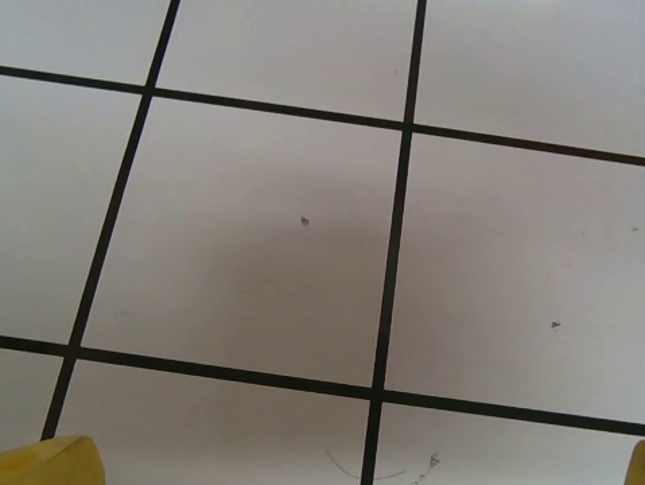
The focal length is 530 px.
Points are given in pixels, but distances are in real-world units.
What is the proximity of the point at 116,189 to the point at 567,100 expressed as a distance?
0.175 m

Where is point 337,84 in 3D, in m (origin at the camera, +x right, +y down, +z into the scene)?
(0.006, -0.061, 0.210)

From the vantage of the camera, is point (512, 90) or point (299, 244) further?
point (512, 90)

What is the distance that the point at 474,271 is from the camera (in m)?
0.183

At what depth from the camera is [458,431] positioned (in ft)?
0.540

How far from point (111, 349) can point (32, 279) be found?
1.47 inches

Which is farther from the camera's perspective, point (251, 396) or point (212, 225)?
point (212, 225)

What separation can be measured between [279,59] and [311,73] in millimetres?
14

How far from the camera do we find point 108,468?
0.163 m

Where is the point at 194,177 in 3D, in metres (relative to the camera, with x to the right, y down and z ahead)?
(-0.046, -0.023, 0.197)

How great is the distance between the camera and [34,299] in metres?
0.182

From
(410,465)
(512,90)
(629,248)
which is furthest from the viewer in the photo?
(512,90)

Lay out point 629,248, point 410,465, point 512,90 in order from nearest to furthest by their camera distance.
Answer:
point 410,465
point 629,248
point 512,90

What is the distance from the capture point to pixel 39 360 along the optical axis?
0.572ft

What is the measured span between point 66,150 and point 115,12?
0.063 meters

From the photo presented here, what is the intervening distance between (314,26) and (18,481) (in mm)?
193

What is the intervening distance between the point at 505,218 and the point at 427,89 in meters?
0.060

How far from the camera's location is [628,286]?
0.593ft

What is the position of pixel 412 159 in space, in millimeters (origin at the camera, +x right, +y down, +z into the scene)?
(34, -31, 199)

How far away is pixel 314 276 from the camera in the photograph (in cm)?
18.3

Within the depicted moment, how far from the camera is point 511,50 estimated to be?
0.708 ft

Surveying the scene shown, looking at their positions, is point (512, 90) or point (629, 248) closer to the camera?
point (629, 248)

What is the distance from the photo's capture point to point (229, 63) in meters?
0.214
